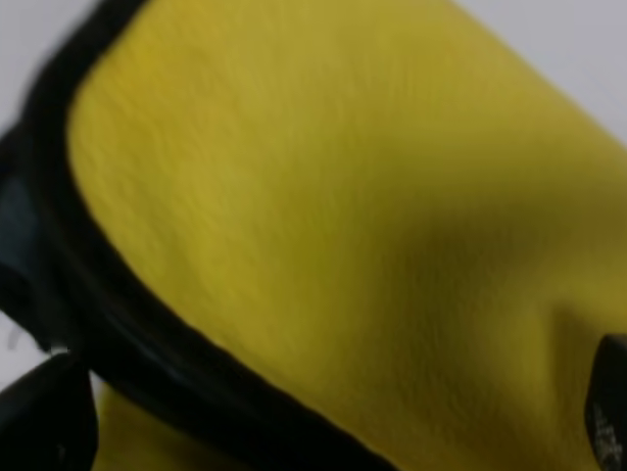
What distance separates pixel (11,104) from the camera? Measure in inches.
6.1in
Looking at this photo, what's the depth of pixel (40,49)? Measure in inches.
6.3in
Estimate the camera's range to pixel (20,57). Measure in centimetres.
15.9cm
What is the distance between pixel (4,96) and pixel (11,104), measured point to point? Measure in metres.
0.003m
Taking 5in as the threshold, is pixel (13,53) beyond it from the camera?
Yep
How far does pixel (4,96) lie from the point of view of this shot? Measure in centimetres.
15.6cm
